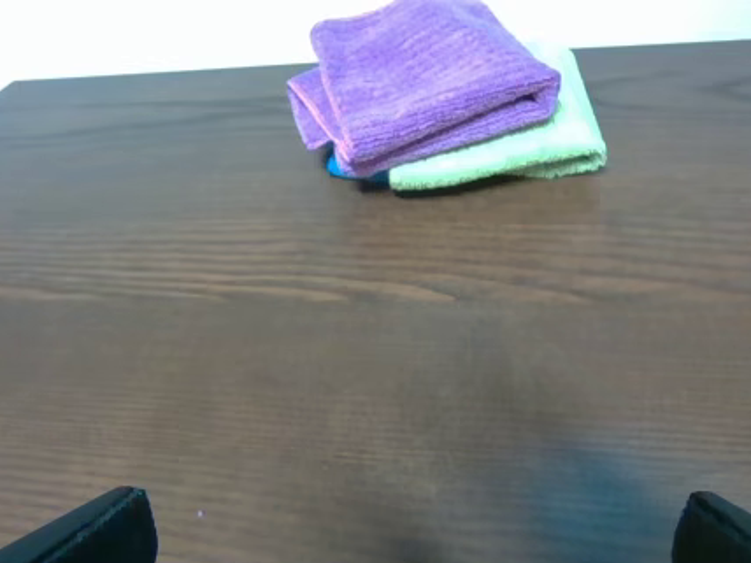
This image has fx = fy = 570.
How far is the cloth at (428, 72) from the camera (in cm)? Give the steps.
True size: about 15.5 cm
Endpoints: (295, 114), (520, 45)
Apparent size = sqrt((520 - 295)^2 + (114 - 45)^2) = 235 px
Distance = focal length * true size / apparent size = 570 * 15.5 / 235 = 37.6 cm
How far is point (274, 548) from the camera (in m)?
0.232
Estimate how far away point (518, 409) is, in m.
0.267
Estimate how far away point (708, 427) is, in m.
0.251
